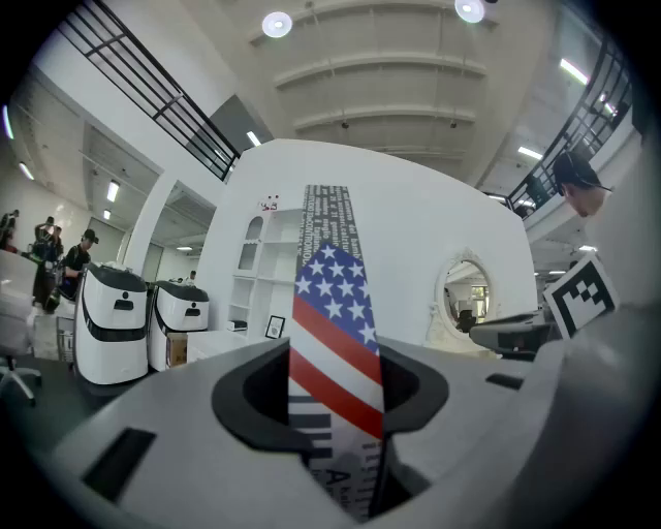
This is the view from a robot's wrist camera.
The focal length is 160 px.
The point at [344, 243] appears at a camera distance of 0.12 meters.
Of the point at [281, 215] and the point at [416, 336], the one sitting further away is the point at [281, 215].
Measured from the camera, the closer of the point at [268, 288] and the point at [232, 206] is the point at [268, 288].
In this photo, of the point at [253, 163] and the point at [279, 276], the more distant one is the point at [253, 163].
The distance of the point at [253, 163] from the point at [279, 276] is about 2.11 meters.
Measured point to point, the point at [268, 288] and the point at [344, 243] are 1.39 meters apart.
The distance from the point at [416, 336] to the point at [281, 215] is 1.55 meters.
